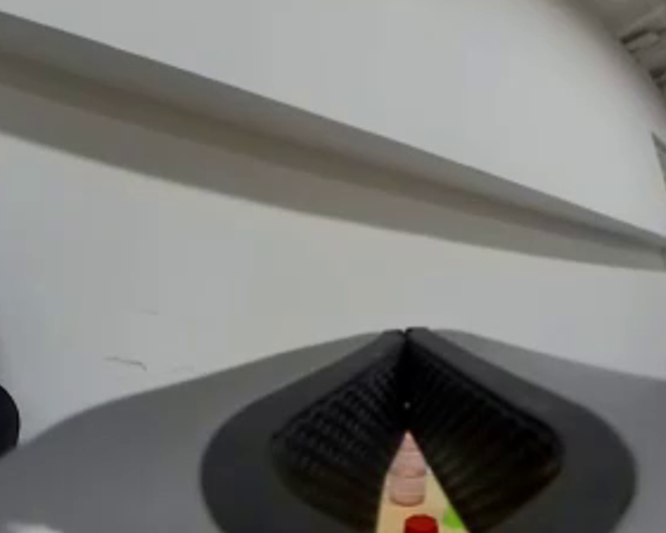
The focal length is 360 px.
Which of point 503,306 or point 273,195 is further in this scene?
point 503,306

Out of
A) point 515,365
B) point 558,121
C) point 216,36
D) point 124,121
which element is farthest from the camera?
point 558,121

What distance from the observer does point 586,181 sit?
1.093 metres

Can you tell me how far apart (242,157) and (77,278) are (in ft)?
1.325

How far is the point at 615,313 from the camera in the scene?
1.332 m

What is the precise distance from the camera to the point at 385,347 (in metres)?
0.109

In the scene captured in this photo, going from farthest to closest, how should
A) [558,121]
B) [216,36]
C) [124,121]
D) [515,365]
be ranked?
1. [558,121]
2. [124,121]
3. [216,36]
4. [515,365]

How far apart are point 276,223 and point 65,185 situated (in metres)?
0.425

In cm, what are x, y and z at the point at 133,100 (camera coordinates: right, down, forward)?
(-43.1, -32.0, 65.6)

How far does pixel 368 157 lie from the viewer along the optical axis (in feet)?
2.699

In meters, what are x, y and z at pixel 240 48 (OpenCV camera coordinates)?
(-0.192, -0.405, 0.593)

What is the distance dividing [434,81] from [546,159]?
0.489 meters

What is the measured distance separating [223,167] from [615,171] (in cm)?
157.1

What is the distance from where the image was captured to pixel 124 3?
1.639ft

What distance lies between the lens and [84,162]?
24.27 inches

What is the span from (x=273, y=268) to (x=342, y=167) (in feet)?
0.990

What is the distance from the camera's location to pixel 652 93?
191.4 centimetres

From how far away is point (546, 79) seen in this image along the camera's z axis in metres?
1.091

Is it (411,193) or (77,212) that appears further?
(411,193)

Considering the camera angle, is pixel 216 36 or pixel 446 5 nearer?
pixel 216 36

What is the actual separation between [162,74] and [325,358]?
66.4cm

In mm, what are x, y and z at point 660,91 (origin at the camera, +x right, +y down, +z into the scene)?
(2880, -1364, 2068)

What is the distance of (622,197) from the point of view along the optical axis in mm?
1225
